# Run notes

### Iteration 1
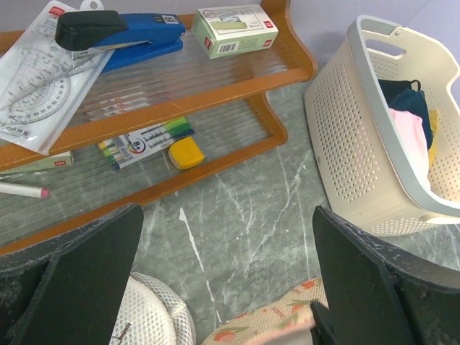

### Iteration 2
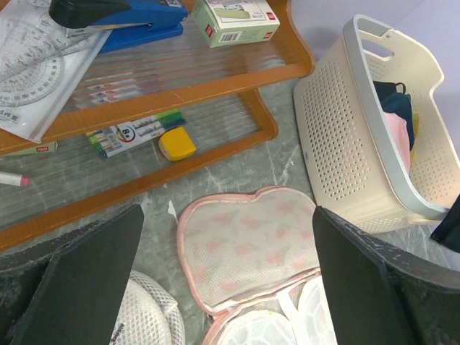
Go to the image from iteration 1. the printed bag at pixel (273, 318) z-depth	0.403 m.
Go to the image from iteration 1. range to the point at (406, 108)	0.557 m.
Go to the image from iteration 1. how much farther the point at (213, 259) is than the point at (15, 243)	0.084 m.
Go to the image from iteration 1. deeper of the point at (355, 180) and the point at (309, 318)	The point at (355, 180).
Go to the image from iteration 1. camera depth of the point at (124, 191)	0.453 m.
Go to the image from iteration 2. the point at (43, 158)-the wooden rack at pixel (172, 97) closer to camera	The wooden rack at pixel (172, 97).
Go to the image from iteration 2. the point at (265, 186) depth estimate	0.550 m.
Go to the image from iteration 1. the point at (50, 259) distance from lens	0.083 m.
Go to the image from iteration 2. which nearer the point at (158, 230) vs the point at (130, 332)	The point at (130, 332).
